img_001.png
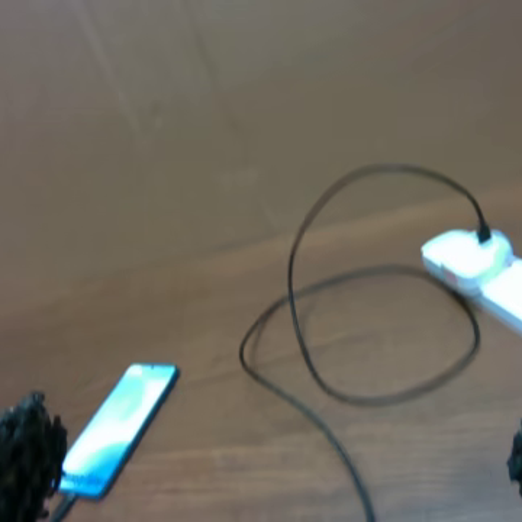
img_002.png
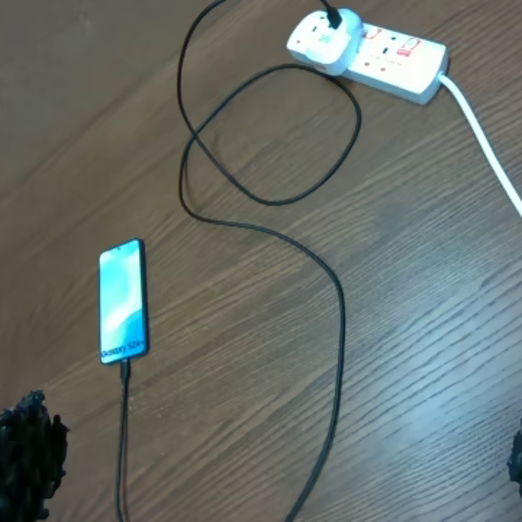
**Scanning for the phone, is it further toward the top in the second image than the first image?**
yes

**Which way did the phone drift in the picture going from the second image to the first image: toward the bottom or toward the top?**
toward the bottom

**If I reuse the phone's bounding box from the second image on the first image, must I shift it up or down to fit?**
down

